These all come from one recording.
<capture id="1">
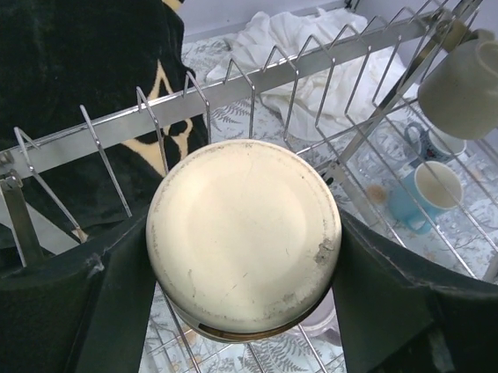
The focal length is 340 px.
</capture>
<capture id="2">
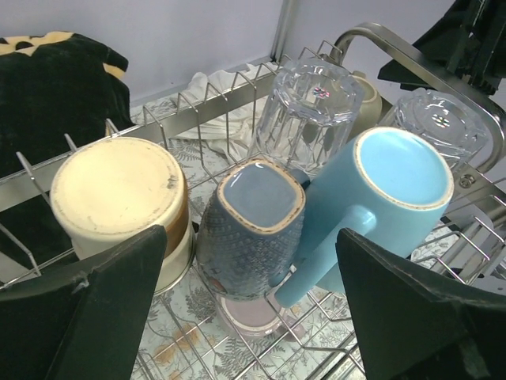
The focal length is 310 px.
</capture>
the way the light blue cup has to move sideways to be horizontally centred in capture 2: left.
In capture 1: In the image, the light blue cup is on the right.
